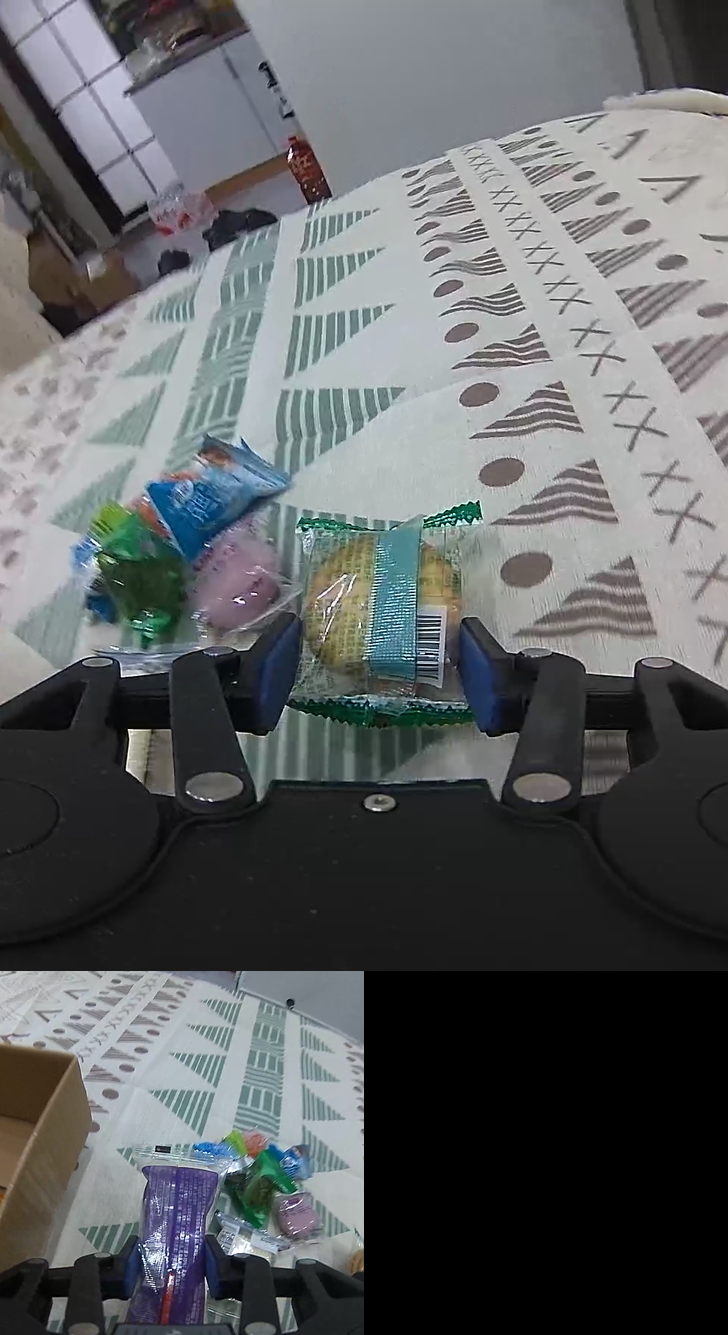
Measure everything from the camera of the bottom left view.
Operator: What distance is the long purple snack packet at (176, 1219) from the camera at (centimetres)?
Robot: 14 centimetres.
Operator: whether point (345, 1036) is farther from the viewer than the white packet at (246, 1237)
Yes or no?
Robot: Yes.
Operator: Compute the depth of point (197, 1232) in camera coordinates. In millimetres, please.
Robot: 138 millimetres.
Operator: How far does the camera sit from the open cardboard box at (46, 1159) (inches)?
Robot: 7 inches.
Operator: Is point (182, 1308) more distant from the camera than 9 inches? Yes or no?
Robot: No.
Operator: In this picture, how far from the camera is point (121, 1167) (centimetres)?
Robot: 26 centimetres.
